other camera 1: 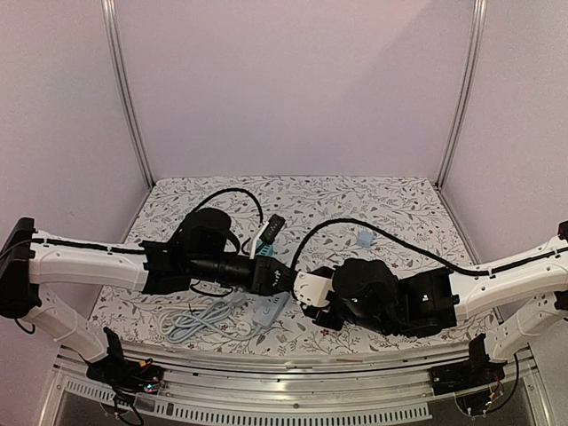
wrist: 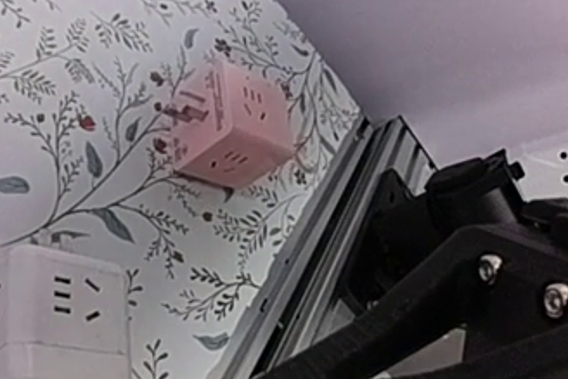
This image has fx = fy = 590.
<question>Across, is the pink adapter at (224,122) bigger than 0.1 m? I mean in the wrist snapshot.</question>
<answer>No</answer>
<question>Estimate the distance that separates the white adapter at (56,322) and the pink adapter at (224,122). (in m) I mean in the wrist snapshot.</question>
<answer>Close to 0.179 m.</answer>
